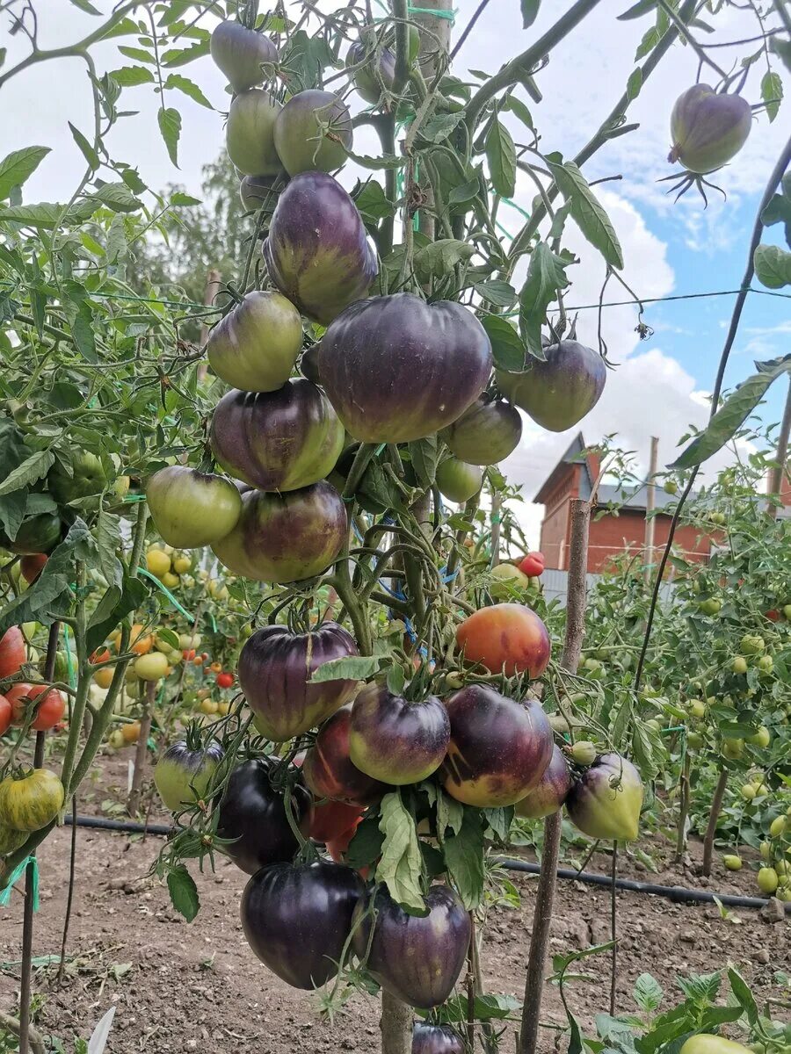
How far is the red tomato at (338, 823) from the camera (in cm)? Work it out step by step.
Edges: (310, 817), (362, 817)
Real size ≈ 5.0 cm
Apparent size = 362 - 310 = 52 px
Focal length ≈ 770 px
Distance from the camera = focal length × real size / apparent size = 770 × 5.0 / 52 = 74.0 cm
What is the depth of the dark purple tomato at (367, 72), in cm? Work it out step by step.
Edges: (364, 45), (364, 100)
Real size ≈ 5.1 cm
Apparent size = 100 - 45 = 55 px
Distance from the camera = focal length × real size / apparent size = 770 × 5.1 / 55 = 71.4 cm
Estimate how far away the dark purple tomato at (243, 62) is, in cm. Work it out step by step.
Edges: (221, 22), (262, 84)
Real size ≈ 6.6 cm
Apparent size = √((262 - 221)² + (84 - 22)²) = 74 px
Distance from the camera = focal length × real size / apparent size = 770 × 6.6 / 74 = 68.7 cm
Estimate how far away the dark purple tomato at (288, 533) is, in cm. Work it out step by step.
Edges: (213, 546), (344, 546)
Real size ≈ 10.7 cm
Apparent size = 344 - 213 = 131 px
Distance from the camera = focal length × real size / apparent size = 770 × 10.7 / 131 = 62.9 cm
